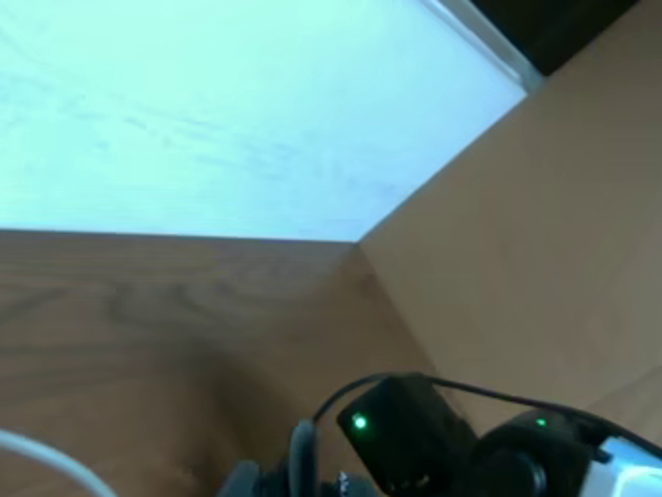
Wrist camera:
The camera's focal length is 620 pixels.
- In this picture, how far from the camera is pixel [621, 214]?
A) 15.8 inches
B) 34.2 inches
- B)
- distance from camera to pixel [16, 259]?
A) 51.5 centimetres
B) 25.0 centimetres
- A)
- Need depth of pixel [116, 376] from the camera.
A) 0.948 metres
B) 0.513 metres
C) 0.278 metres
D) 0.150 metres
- B)
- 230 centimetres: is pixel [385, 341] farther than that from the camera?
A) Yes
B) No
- B)
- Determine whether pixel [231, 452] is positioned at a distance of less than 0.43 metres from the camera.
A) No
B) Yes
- A)
